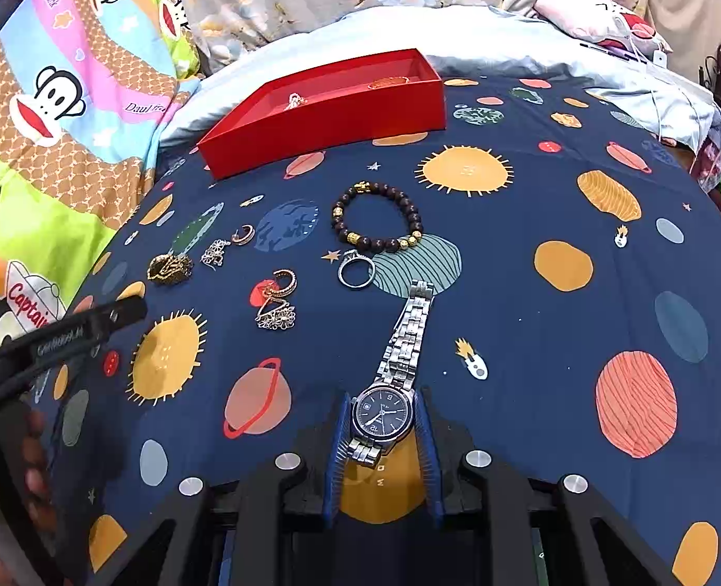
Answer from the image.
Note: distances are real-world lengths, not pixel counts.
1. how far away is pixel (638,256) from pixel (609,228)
Around 0.026 metres
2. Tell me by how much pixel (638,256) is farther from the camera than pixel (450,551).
Around 0.052 metres
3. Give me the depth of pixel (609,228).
Around 0.152 metres
